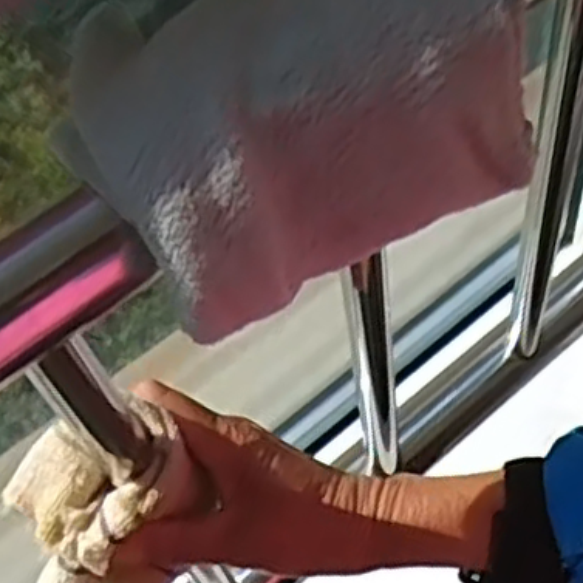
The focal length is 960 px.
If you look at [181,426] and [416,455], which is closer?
[181,426]

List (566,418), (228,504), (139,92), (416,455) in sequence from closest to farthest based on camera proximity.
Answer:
(139,92), (228,504), (416,455), (566,418)

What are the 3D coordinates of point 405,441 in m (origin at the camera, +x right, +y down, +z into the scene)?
(0.076, 0.099, 0.626)

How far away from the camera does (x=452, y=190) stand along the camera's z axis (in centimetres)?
31.3

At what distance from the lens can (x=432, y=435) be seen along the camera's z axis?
2.065 feet

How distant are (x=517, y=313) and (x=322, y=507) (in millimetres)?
285

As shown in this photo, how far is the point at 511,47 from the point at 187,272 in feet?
0.43

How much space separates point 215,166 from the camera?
275mm

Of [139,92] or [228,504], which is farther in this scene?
[228,504]

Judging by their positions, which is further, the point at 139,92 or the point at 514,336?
the point at 514,336

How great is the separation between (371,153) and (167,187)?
0.211 feet

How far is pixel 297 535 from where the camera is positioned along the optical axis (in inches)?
16.37

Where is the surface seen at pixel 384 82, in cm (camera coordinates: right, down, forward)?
(2.8, -6.3, 29.1)

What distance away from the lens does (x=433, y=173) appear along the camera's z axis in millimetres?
305

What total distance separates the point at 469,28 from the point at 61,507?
24.8cm

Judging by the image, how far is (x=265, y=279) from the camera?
0.29 meters

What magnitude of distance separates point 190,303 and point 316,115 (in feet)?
0.22

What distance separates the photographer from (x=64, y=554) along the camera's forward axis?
397mm

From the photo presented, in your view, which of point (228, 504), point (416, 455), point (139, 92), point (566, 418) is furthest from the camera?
point (566, 418)

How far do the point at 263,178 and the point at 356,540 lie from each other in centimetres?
19.8

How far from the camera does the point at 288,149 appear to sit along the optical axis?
0.944ft

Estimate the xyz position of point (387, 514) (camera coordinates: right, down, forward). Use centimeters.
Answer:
(4.2, 9.9, 41.9)

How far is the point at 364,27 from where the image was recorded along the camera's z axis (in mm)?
292
